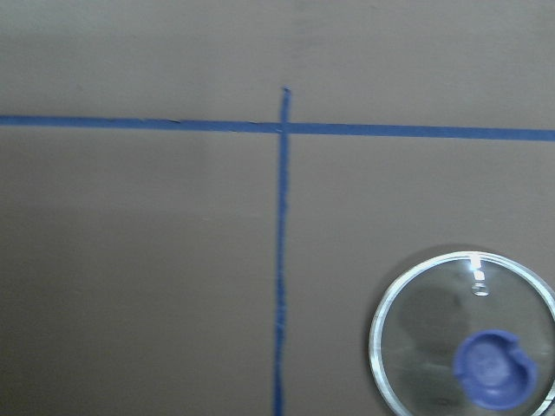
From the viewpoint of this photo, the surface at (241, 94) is 372 millimetres away.
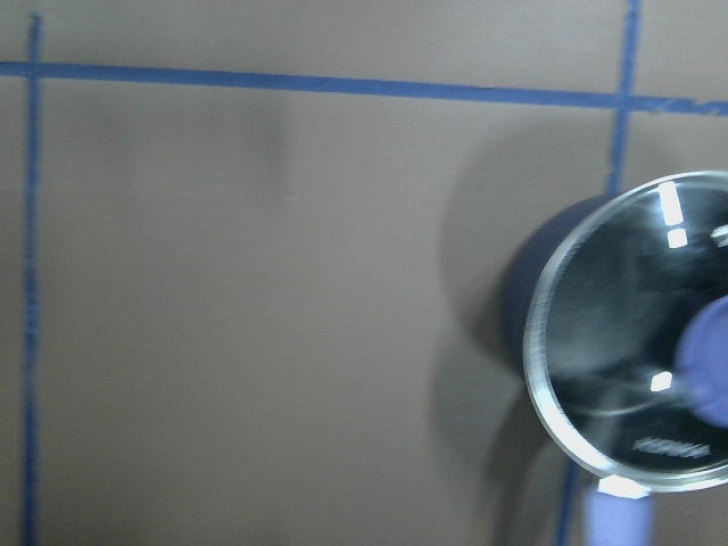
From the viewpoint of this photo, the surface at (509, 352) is 377 millimetres away.
